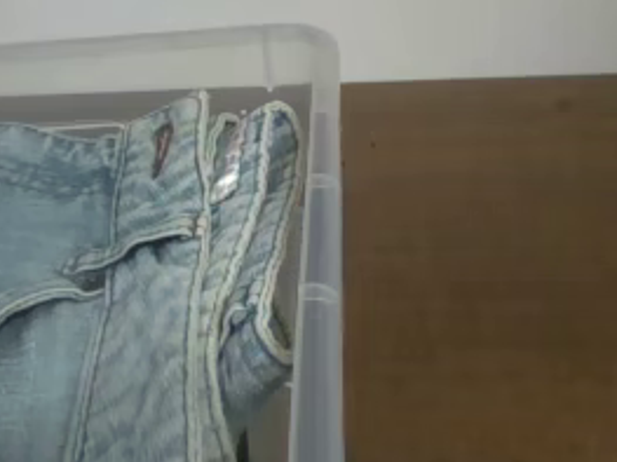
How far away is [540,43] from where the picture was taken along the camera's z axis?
58.5 cm

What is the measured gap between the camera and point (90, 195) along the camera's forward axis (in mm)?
300

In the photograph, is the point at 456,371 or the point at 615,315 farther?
the point at 615,315

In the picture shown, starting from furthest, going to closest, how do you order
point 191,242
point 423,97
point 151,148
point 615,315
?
point 423,97 → point 615,315 → point 151,148 → point 191,242

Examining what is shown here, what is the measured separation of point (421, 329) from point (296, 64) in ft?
0.462

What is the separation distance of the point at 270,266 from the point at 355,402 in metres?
0.139

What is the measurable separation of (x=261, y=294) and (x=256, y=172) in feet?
0.268

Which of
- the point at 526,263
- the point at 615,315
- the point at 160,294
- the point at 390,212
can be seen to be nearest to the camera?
the point at 160,294

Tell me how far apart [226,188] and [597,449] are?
177 mm

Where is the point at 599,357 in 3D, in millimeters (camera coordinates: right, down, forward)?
(130, 56, 347)

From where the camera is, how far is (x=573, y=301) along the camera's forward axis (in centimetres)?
38.0

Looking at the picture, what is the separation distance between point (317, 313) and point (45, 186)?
16.6cm

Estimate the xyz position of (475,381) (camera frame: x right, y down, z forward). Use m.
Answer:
(0.073, 0.065, 0.341)

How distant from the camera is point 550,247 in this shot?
1.370ft

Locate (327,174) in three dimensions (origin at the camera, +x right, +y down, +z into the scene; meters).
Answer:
(0.006, -0.018, 0.237)

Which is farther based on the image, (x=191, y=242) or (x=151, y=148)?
(x=151, y=148)

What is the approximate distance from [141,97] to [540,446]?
0.743 feet

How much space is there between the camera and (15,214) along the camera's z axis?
0.289 meters

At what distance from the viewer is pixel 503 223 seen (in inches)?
17.32

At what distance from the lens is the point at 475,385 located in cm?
33.9

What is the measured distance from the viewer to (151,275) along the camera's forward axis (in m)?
0.246

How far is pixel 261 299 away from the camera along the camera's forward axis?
0.658ft
